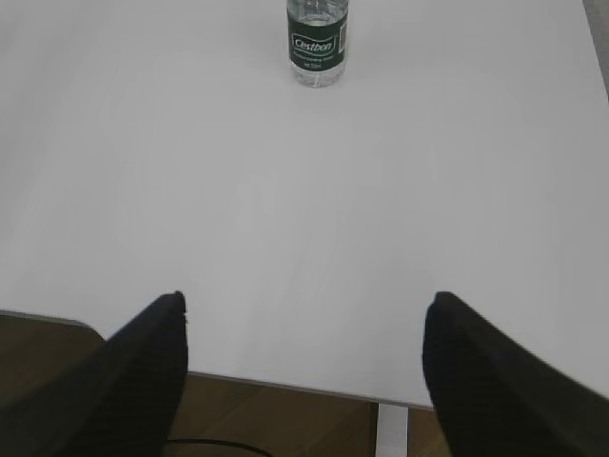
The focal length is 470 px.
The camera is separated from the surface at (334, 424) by 1041mm.
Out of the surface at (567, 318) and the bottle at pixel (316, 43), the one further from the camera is the bottle at pixel (316, 43).
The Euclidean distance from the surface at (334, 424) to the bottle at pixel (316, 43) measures 874mm.
